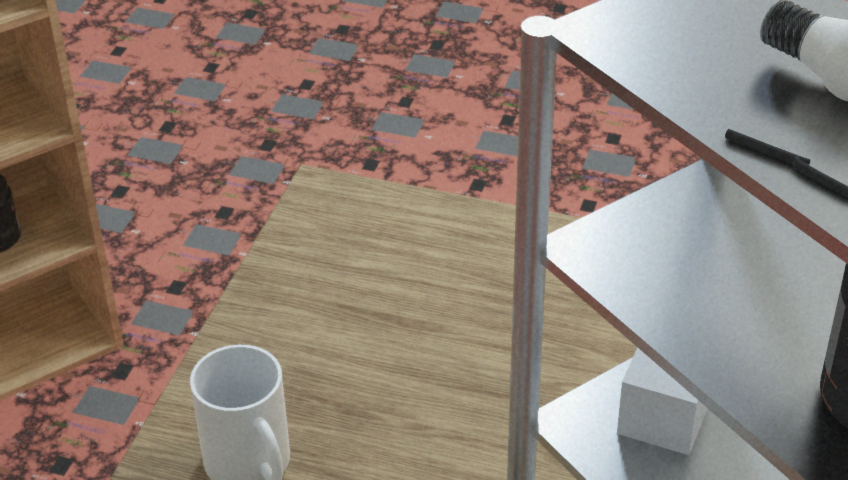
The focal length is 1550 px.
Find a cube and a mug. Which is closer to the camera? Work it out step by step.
Cube: pixel (657, 407), depth ≈ 101.1 cm
Mug: pixel (246, 429), depth ≈ 137.4 cm
Depths: 101.1 < 137.4
Closer to the camera: cube
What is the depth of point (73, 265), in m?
2.591
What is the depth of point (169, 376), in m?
2.509
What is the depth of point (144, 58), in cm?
319.8
